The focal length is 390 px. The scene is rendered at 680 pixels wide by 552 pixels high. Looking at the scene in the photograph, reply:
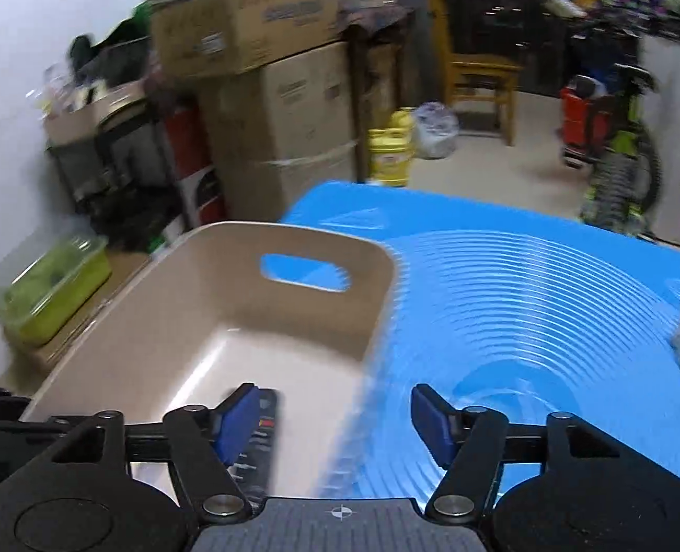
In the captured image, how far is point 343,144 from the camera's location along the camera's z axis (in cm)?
117.9

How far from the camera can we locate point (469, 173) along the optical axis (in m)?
1.566

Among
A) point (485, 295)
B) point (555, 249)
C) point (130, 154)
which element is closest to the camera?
point (485, 295)

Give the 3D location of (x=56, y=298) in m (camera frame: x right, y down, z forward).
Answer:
(-0.646, 0.040, 0.719)

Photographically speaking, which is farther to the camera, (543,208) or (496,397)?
(543,208)

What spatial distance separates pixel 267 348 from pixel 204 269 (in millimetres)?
98

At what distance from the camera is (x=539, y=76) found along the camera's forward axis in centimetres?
245.3

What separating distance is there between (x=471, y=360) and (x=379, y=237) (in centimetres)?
21.2

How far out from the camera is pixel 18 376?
2.806 ft

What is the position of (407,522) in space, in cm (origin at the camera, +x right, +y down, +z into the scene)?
(1.1, 3.8, 5.1)

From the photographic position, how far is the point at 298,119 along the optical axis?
3.114 ft

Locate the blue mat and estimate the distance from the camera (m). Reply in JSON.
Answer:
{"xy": [527, 312], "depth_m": 0.374}

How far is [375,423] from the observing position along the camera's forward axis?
300 millimetres

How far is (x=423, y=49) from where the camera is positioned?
185.6 cm

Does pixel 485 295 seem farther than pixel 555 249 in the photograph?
No

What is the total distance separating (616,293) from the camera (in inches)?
14.78

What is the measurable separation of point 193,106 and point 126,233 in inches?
15.49

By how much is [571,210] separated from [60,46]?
184.7 cm
